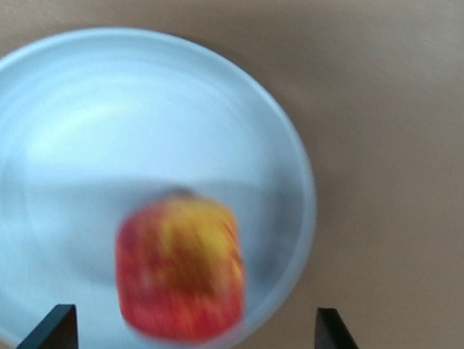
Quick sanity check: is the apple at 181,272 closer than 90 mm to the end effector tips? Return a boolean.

True

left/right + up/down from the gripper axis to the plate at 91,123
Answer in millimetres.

Go 60 mm to the left and 86 mm up.

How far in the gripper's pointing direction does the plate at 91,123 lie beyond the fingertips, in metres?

That'd be 0.060 m.

